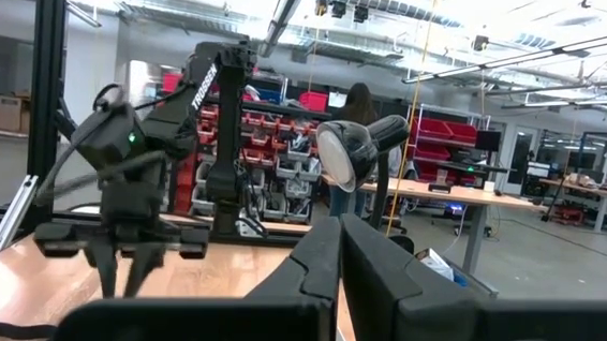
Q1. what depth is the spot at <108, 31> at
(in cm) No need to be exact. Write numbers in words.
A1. Four hundred fifty-three centimetres.

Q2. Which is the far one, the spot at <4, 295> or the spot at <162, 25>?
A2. The spot at <162, 25>.

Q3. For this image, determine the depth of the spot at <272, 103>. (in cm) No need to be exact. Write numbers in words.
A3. Two hundred thirty-five centimetres.

